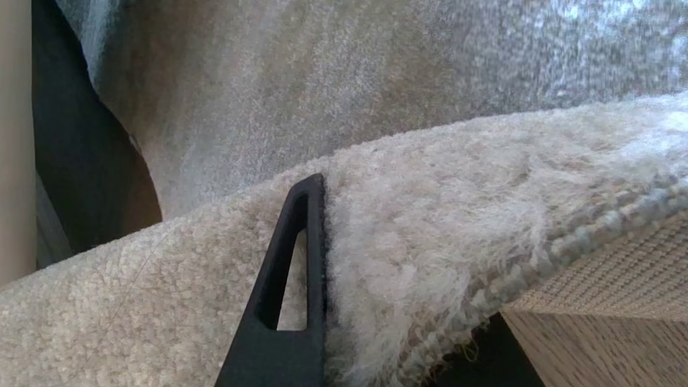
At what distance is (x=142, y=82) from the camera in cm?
51.6

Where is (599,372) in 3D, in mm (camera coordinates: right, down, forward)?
(129, 91, 227)

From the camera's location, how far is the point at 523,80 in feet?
0.711

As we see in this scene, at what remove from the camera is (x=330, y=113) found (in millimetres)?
309

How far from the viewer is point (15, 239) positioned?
0.307 metres

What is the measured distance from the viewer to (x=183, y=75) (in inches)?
17.47

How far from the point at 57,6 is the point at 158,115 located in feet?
1.303

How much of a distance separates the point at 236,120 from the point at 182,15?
130mm

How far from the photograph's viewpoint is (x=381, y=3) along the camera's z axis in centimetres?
26.5

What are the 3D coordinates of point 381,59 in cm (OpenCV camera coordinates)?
(2.2, -8.1, 27.2)

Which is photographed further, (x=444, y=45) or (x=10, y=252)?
(x=10, y=252)

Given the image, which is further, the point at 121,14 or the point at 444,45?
the point at 121,14

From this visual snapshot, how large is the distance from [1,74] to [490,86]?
10.69 inches

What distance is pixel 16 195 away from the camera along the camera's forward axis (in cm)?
29.3

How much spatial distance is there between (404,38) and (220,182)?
237 mm

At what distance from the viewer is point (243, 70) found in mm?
372

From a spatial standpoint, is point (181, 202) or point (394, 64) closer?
point (394, 64)

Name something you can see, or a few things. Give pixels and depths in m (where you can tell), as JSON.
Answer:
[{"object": "floor", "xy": [641, 379], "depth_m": 0.214}, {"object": "rug", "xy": [150, 316]}]
